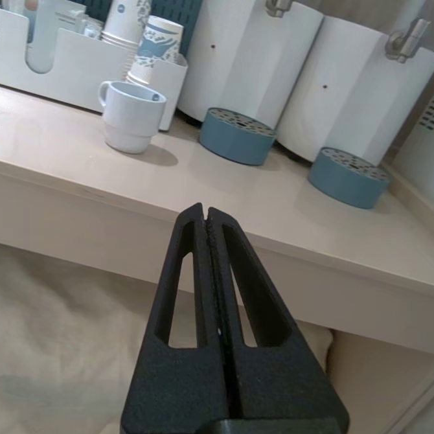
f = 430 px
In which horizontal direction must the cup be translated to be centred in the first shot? right
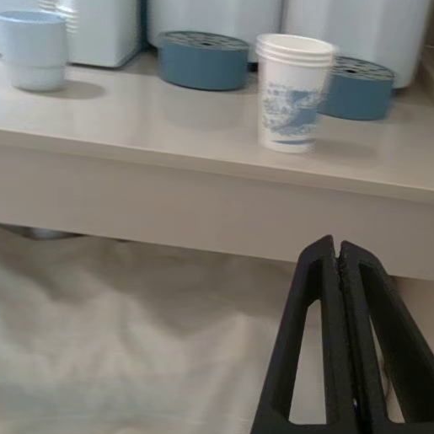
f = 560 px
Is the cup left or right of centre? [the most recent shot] right
